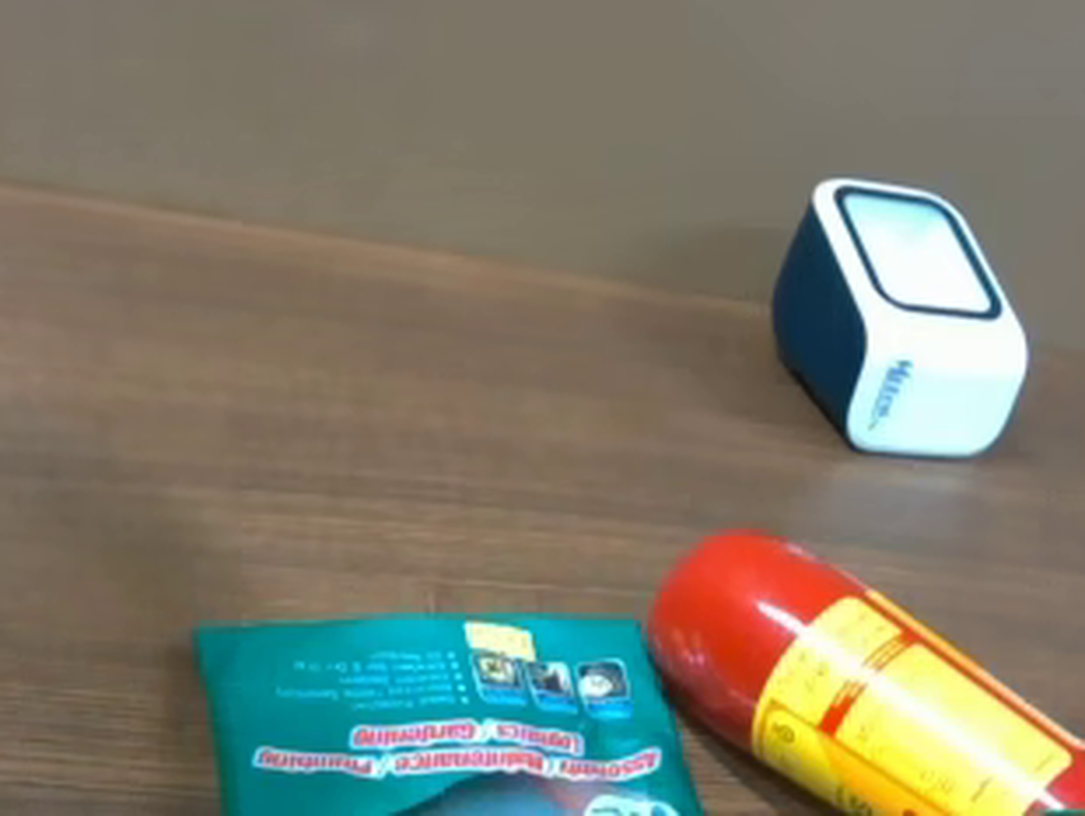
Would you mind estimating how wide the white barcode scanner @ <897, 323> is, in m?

Looks like 0.119 m.

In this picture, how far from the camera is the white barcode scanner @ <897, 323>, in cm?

Its depth is about 50.6 cm.

